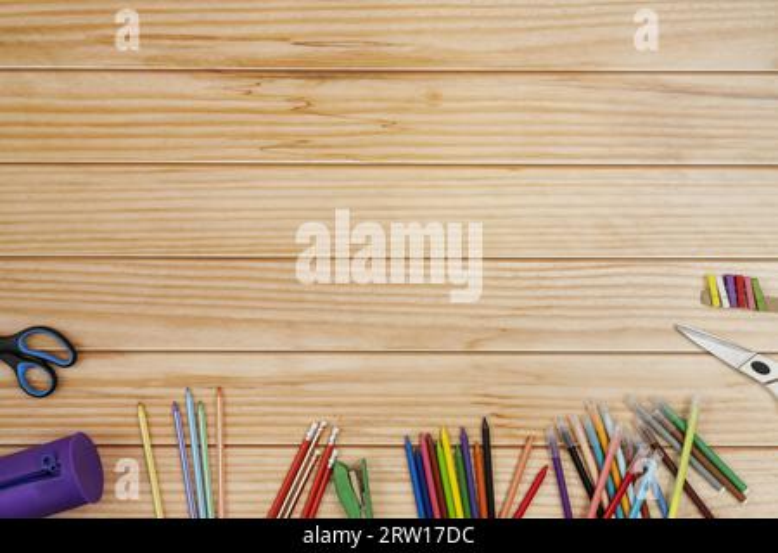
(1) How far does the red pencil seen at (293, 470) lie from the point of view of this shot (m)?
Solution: Approx. 1.47 metres.
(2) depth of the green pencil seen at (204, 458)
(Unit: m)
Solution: Approx. 1.47 metres.
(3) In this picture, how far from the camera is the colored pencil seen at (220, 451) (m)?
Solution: Approx. 1.48 metres.
